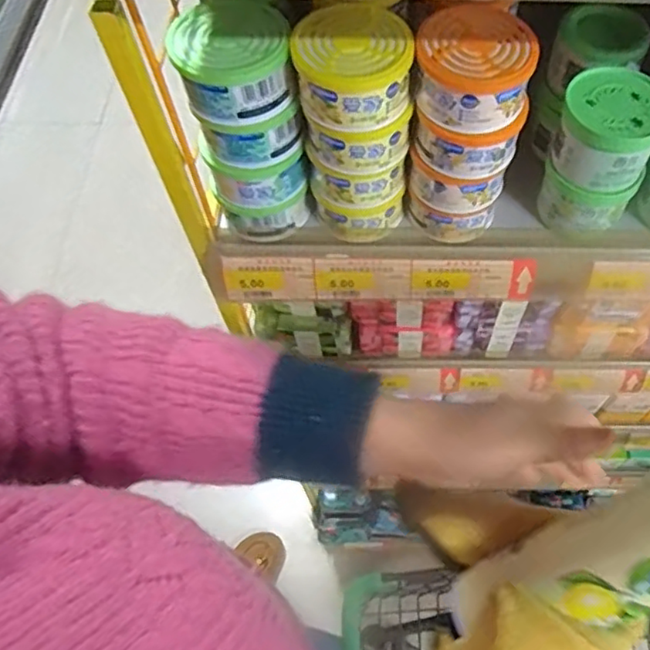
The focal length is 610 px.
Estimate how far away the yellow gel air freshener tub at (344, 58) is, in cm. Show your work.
Edges: (351, 2), (351, 131)
Real size ≈ 7.5 cm
Size in the image = 131 − 2 = 129 px
Depth = focal length × real size / size in the image = 610 × 7.5 / 129 = 35.5 cm
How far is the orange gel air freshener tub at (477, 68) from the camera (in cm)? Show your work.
Edges: (476, 3), (476, 135)
Real size ≈ 7.7 cm
Size in the image = 135 − 3 = 132 px
Depth = focal length × real size / size in the image = 610 × 7.7 / 132 = 35.6 cm
